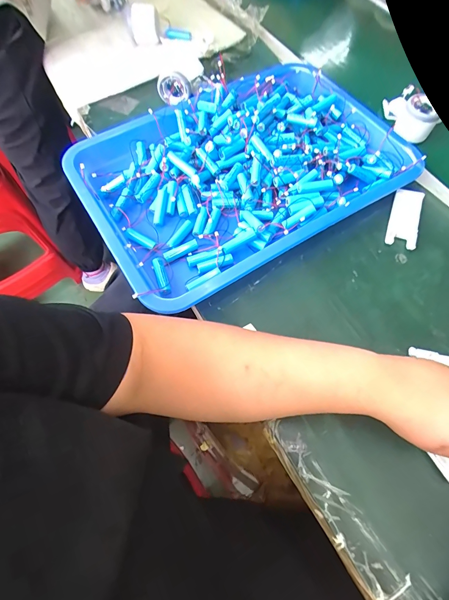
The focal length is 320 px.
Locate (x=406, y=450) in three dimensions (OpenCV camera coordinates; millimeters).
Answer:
(200, 164, 356)

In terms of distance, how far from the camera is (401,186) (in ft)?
1.594

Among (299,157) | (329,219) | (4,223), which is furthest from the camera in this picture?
(4,223)

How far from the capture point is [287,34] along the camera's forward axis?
0.925m

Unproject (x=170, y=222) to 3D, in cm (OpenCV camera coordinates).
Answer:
(-7.9, -11.1, 46.9)

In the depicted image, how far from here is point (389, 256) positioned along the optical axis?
1.494 ft

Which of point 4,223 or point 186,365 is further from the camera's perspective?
point 4,223

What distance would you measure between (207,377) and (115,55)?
0.634 m

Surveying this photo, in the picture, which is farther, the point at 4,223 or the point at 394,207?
the point at 4,223

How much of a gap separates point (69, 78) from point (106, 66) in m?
0.073

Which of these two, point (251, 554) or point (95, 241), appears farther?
point (95, 241)

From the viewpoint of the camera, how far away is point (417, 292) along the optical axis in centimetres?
42.9

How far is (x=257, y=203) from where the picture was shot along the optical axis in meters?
0.470

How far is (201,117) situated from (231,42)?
25.2 cm

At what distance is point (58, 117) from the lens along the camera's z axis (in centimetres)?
64.6

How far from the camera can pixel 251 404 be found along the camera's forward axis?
1.037 ft

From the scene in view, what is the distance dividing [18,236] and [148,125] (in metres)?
1.062

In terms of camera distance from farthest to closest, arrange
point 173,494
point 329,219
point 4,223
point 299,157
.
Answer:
1. point 4,223
2. point 299,157
3. point 329,219
4. point 173,494

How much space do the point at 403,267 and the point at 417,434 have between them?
23.5cm

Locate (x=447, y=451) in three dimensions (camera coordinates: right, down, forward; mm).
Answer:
(205, 139, 298)

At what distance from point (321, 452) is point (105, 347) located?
9.91 inches

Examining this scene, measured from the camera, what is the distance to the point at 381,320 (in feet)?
1.350

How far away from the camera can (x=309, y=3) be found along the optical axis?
38.01 inches
